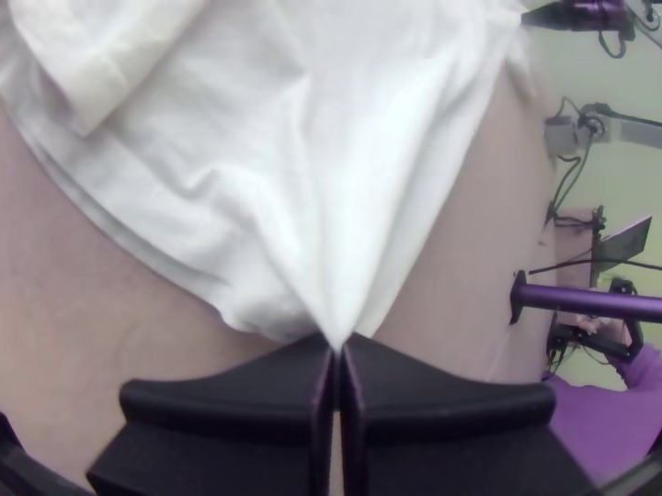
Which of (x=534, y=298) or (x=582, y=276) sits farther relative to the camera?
(x=582, y=276)

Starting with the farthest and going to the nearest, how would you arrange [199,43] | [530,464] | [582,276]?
[582,276]
[199,43]
[530,464]

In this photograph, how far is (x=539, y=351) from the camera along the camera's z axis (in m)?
0.47

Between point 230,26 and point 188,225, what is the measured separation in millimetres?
88

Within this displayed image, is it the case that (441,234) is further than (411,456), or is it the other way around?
(441,234)

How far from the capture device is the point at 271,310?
111 millimetres

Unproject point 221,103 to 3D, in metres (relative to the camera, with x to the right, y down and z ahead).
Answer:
(-0.044, -0.057, 0.111)

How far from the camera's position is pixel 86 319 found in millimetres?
83

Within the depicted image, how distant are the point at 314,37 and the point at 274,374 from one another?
0.15 meters

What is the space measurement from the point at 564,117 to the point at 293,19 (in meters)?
0.54

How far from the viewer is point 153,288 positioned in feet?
0.33

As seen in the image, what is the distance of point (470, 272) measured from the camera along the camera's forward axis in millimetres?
245

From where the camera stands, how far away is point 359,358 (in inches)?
2.81

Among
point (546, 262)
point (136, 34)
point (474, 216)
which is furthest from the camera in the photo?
point (546, 262)

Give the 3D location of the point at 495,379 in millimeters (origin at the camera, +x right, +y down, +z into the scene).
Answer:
(193, 155, 314)

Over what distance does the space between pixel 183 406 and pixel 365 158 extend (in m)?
0.14

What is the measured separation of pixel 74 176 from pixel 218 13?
8.9cm

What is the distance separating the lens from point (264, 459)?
0.04 meters

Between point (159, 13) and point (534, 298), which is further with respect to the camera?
point (534, 298)

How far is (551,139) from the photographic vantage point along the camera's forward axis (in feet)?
1.44

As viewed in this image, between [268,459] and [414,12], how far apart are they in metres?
0.28

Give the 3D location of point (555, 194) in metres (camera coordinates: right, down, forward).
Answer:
(0.426, -0.105, 0.487)

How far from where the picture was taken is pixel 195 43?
0.326ft
